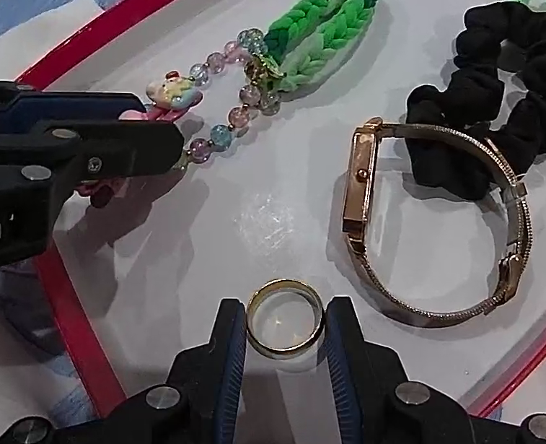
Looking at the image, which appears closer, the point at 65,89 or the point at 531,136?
the point at 531,136

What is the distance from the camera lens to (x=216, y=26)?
19.2 centimetres

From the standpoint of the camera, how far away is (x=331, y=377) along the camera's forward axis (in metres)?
0.112

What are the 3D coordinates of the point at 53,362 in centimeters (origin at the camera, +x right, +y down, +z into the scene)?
(-7.6, 5.0, 13.6)

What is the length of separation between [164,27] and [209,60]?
1.52 inches

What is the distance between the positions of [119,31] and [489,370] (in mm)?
207

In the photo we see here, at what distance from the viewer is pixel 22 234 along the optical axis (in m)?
0.082

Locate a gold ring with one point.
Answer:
(284, 317)

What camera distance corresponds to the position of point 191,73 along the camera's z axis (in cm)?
18.2

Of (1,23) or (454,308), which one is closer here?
(454,308)

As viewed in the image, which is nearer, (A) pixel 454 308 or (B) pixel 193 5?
(A) pixel 454 308

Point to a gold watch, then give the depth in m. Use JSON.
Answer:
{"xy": [430, 223], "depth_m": 0.137}

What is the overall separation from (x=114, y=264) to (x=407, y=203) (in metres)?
0.105

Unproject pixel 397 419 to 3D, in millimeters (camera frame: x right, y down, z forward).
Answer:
(23, 37, 74)

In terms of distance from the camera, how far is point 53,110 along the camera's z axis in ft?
0.444

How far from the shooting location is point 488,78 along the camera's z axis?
0.137 metres

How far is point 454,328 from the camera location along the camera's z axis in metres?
0.122

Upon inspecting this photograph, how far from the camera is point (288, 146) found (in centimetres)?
16.1

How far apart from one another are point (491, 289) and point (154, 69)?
0.164m
